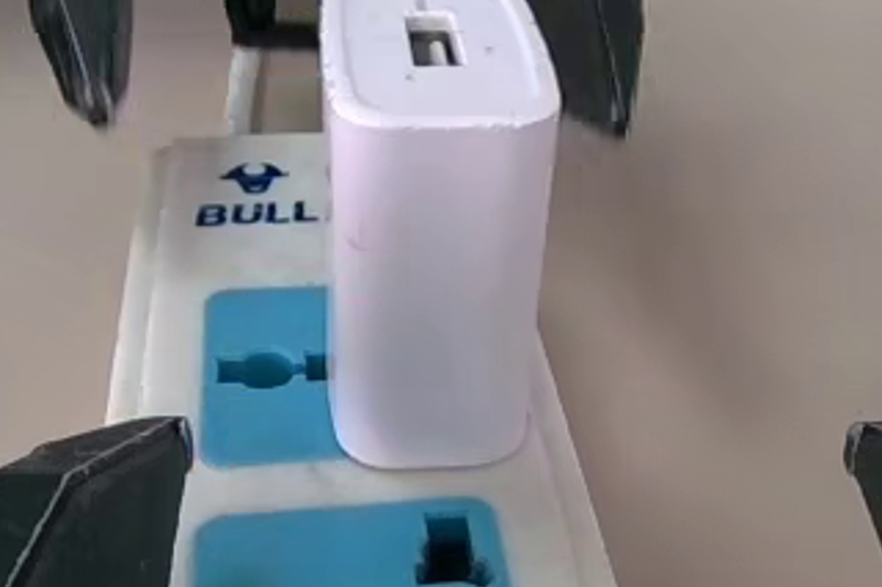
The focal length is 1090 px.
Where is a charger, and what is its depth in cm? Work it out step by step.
Position in the image: (436, 205)
Edges: (332, 219), (547, 219)
Size in pixels = 547 - 332 = 215 px
Real size ≈ 2.4 cm
Depth = focal length · real size / size in pixels = 1090 · 2.4 / 215 = 12.2 cm
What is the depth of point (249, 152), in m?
0.19
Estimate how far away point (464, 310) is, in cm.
12.3
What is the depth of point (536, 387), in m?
0.15
